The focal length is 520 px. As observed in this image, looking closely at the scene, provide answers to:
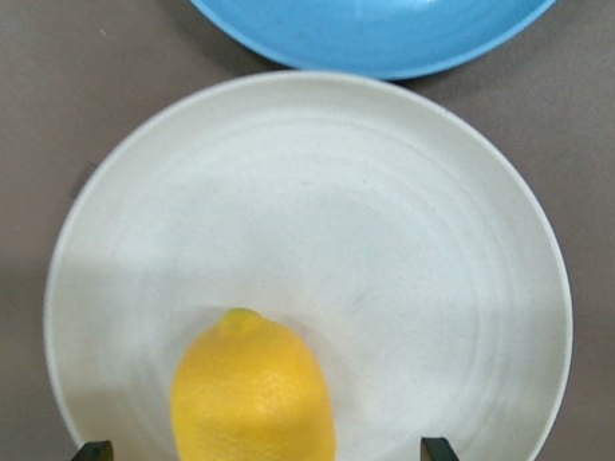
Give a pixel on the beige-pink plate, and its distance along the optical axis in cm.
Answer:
(406, 257), 22.9 cm

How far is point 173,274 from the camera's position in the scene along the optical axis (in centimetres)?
23.3

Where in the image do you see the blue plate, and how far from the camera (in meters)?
[381,3], 0.222 meters

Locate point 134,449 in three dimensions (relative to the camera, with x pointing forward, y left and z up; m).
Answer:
(0.227, 0.078, -0.099)

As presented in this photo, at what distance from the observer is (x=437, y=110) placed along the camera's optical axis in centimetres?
19.8

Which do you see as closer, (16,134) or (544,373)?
(544,373)

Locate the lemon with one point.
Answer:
[255, 416]

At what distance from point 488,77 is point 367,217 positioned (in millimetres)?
81

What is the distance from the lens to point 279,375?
0.185 meters

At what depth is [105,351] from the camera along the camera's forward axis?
0.745ft

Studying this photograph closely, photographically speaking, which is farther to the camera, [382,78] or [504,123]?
[504,123]

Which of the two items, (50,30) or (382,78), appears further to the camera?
(50,30)

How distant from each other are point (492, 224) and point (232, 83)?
0.118m

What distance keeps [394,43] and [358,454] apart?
0.605ft

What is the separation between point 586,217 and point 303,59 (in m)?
0.147

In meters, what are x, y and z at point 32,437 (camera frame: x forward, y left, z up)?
(0.253, 0.139, -0.105)

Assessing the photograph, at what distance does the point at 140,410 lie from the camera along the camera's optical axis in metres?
0.233

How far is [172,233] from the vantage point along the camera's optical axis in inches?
9.01

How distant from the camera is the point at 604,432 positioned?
0.249m

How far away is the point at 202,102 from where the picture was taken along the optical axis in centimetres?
19.6
